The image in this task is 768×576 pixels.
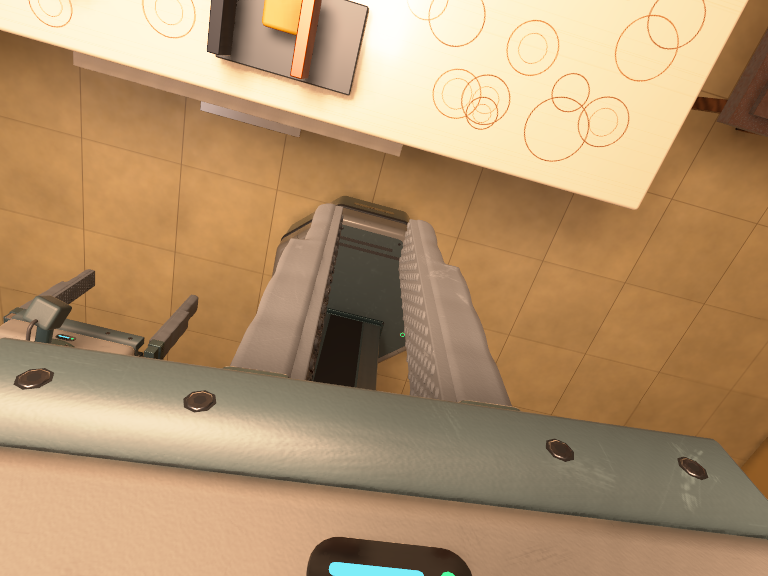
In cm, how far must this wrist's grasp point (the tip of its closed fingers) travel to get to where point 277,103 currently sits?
66.4

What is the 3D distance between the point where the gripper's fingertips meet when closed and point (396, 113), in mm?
636

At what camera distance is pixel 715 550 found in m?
0.06

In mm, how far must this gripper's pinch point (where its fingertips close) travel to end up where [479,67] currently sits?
656

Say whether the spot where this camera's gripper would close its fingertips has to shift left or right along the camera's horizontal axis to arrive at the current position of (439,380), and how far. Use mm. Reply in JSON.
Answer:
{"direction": "right", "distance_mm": 18}

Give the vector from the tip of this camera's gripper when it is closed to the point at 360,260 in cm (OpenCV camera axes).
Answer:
(-7.0, -6.5, 125.9)

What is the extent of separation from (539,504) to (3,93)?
6.717ft

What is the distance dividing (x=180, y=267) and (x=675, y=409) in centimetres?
218.9

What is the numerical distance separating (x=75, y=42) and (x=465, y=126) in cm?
65.5

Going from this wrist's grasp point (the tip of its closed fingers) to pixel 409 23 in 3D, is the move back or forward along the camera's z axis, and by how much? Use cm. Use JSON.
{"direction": "forward", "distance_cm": 51.4}

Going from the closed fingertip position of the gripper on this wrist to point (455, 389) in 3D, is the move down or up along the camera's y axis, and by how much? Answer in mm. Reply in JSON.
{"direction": "down", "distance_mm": 46}

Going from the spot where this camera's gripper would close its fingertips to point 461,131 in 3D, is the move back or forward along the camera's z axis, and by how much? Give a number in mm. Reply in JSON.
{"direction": "forward", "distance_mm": 584}

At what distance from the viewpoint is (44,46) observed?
144.9 cm

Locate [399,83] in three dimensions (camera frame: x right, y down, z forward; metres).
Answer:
(0.026, -0.340, 0.759)

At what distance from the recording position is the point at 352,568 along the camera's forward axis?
2.00 inches

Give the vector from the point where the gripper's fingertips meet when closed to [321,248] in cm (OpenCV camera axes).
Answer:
(-1.6, 1.0, -5.2)

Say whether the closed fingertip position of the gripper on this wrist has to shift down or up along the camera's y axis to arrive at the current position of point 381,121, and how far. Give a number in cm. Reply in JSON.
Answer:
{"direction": "up", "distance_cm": 26.3}

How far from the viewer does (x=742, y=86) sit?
3.373 ft

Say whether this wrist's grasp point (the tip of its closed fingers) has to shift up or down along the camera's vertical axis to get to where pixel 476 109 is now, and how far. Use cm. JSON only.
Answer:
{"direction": "up", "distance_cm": 27.9}

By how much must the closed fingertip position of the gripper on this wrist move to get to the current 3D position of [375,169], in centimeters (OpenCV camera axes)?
(-2.4, -39.0, 138.8)
